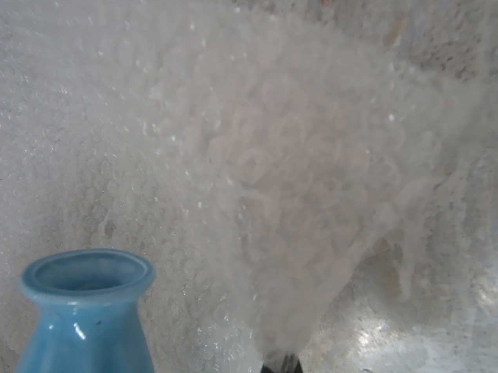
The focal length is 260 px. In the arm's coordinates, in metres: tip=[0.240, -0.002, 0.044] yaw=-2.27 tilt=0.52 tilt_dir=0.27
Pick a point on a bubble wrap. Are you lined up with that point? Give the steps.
Bubble wrap: at (206, 136)
Where the gripper would land: (313, 313)
Gap right in the image ≈ -0.053 m
Gap up in the image ≈ 0.078 m
Image right, in the arm's axes = (cos(yaw), sin(yaw)) = (cos(-2.27), sin(-2.27)) = (-0.644, -0.765)
Image up, in the arm's axes = (-sin(yaw), cos(yaw)) = (0.765, -0.644)
Move = gap right × image right + gap up × image up = -0.053 × (-0.644, -0.765) + 0.078 × (0.765, -0.644) = (0.094, -0.010) m
New position = tip + move = (0.240, -0.002) + (0.094, -0.010) = (0.334, -0.012) m
Length of the move = √(0.094² + (-0.010)²) = 0.095 m
Lined up (within 0.02 m)? 0.095 ≥ 0.02, so no
